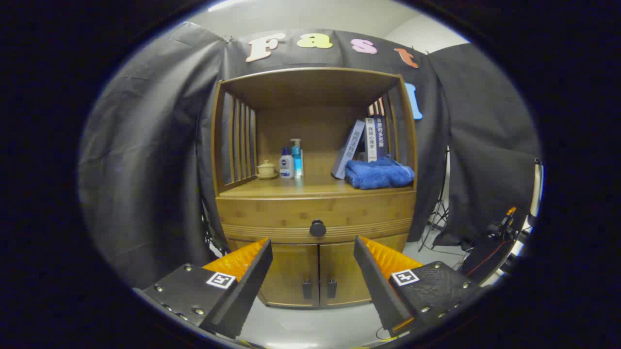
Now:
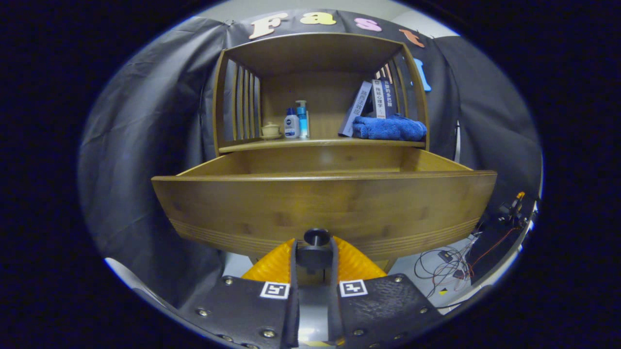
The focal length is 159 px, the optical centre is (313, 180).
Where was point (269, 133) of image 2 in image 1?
[264, 173]
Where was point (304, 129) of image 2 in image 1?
[299, 169]
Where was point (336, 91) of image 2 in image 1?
[329, 127]
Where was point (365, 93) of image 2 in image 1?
[357, 134]
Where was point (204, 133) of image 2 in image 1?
[201, 165]
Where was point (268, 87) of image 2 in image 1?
[264, 121]
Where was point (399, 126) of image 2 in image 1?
[388, 175]
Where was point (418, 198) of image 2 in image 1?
hidden
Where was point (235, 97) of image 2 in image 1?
[232, 137]
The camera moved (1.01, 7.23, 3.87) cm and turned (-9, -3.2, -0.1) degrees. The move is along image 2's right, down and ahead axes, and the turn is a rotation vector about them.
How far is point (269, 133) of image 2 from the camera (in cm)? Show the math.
Same point in image 1: (264, 173)
Lens distortion: too large to triangulate
Depth: about 57.0 cm
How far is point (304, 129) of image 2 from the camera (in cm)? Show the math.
Same point in image 1: (299, 169)
Lens distortion: too large to triangulate
Depth: about 59.4 cm
